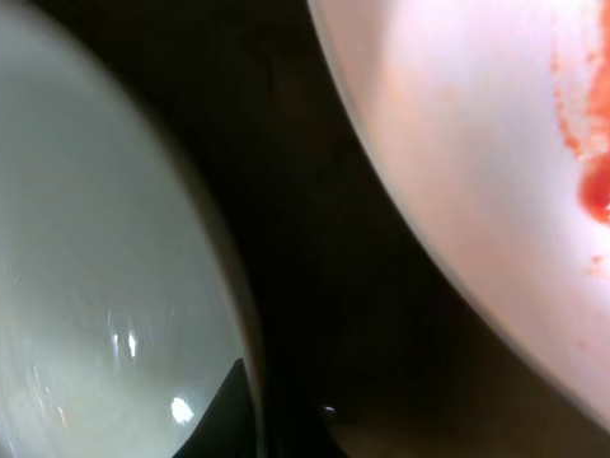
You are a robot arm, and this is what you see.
dist the spot at [34, 433] to the spot at [62, 54] (millimetres): 135
foreground pick, the spot at [522, 350] vs the spot at [34, 433]: spot at [522, 350]
deeper of the spot at [258, 28] and the spot at [13, 328]: spot at [13, 328]
line length the spot at [13, 328] to the spot at [348, 372] (millimetres): 122
